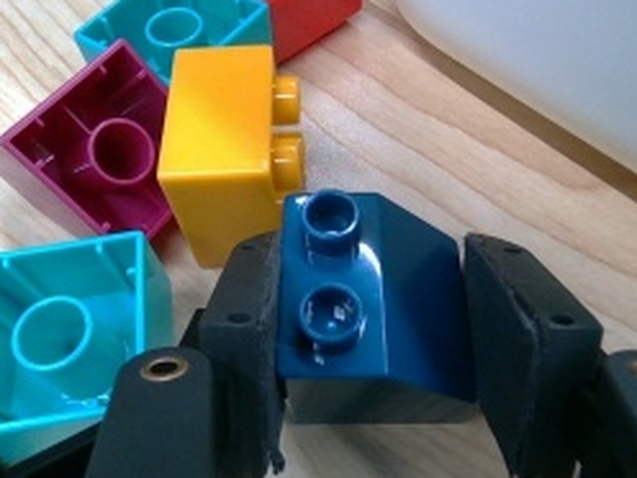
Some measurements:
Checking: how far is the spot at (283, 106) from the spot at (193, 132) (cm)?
1.9 centimetres
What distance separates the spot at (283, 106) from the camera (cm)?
10.7 centimetres
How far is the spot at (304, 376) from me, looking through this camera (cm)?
7.3 centimetres
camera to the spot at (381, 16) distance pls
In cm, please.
15.9 centimetres
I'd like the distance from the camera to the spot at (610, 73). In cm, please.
10.4 centimetres
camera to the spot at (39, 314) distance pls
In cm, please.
9.4 centimetres
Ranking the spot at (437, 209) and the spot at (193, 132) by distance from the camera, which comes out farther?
the spot at (437, 209)
